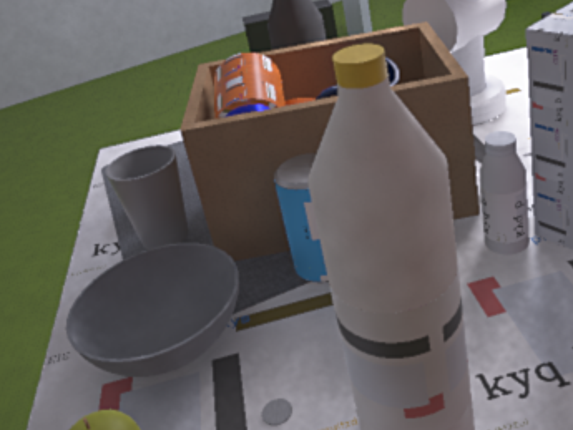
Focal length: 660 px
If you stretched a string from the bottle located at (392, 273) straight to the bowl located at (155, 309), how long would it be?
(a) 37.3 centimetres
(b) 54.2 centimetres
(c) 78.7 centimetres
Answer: a
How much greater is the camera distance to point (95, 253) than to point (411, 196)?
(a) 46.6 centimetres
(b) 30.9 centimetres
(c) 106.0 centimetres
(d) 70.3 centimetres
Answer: a
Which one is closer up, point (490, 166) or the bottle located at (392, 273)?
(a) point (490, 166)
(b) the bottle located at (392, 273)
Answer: b
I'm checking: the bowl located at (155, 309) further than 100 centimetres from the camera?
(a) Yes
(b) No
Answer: b
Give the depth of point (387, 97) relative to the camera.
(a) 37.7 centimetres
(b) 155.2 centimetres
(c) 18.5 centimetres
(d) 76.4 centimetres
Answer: a
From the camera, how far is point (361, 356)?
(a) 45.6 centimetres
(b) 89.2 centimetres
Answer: a
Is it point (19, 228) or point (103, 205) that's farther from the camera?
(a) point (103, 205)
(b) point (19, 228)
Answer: b
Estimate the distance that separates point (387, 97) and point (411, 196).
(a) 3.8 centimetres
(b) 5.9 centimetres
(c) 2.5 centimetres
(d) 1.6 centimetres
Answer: b
